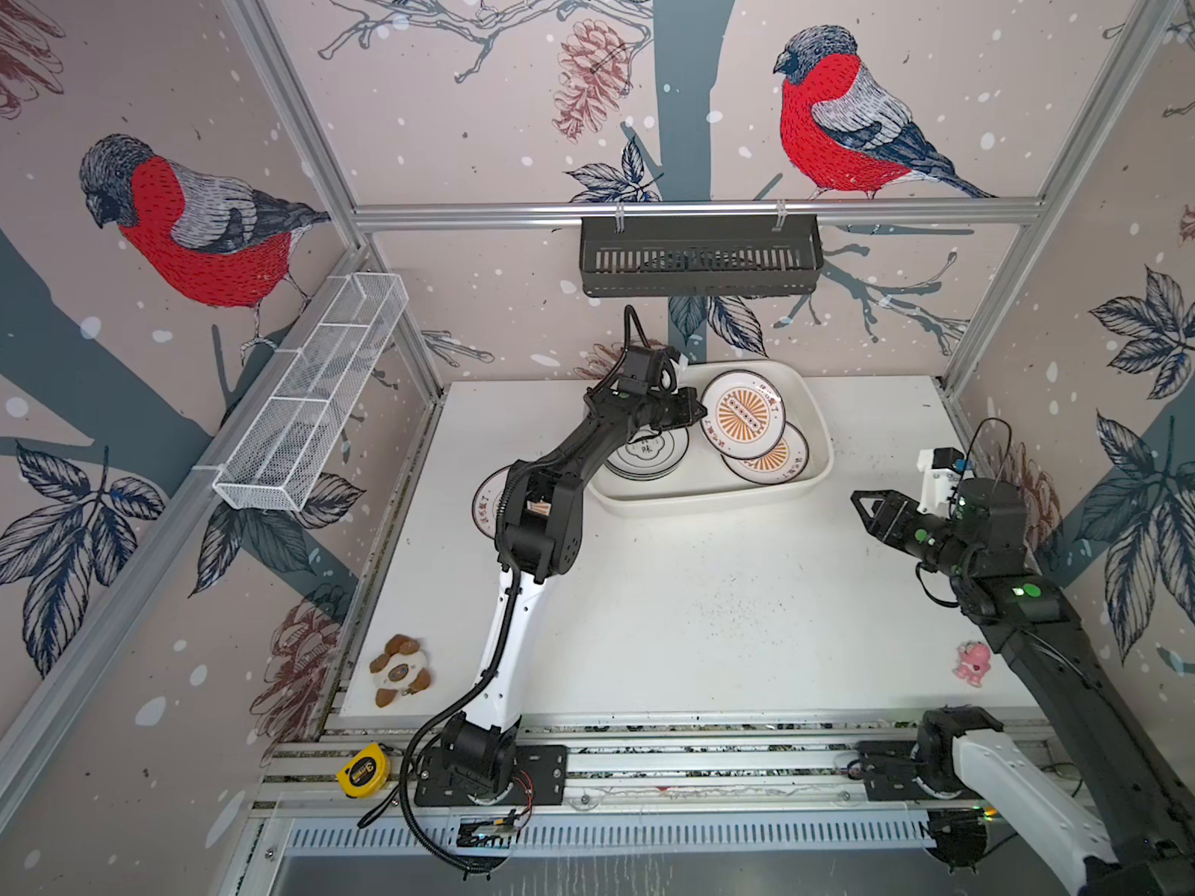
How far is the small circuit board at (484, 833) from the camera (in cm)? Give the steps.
Endpoints: (456, 833), (513, 833)
True size ≈ 7.8 cm
Apparent size = 513 - 456 = 57 px
Focal length ≈ 540 px
Distance from the camera = focal length * true size / apparent size = 540 * 7.8 / 57 = 73.9 cm
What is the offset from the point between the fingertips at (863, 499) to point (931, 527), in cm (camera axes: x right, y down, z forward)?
4.0, 1.9, -12.2
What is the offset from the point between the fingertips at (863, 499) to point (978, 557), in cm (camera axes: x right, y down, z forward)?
4.8, 3.5, -20.8
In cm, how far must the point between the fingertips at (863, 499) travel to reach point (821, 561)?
22.1
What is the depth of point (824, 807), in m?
0.73
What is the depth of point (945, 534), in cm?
65.3
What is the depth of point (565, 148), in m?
0.89
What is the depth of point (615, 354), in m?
1.23
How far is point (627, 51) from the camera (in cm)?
79.6
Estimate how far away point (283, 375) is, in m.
0.75
